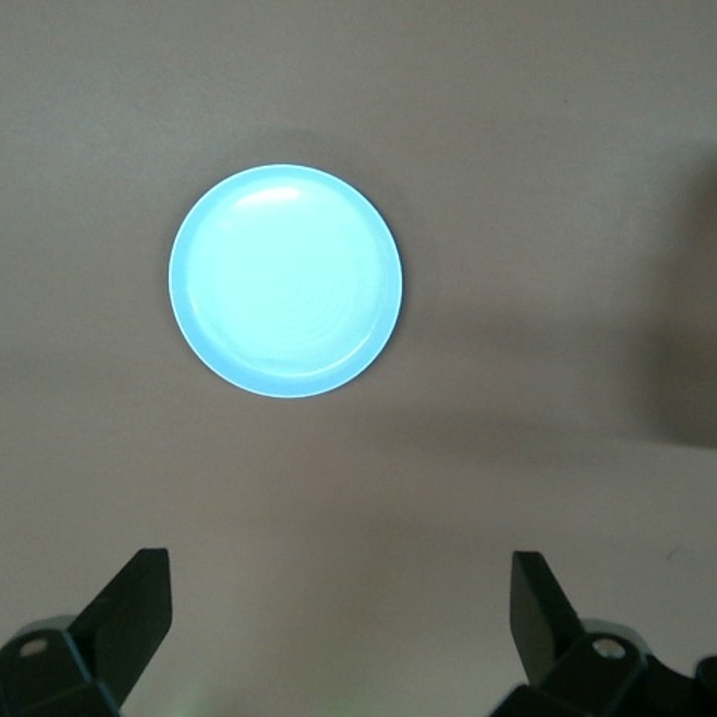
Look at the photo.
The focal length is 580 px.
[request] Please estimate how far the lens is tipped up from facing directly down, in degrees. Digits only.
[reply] 13
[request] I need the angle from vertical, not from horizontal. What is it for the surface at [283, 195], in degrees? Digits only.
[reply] 82
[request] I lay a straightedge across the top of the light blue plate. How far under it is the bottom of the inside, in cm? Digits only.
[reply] 1.2
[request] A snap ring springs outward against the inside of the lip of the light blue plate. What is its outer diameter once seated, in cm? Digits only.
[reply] 17.4
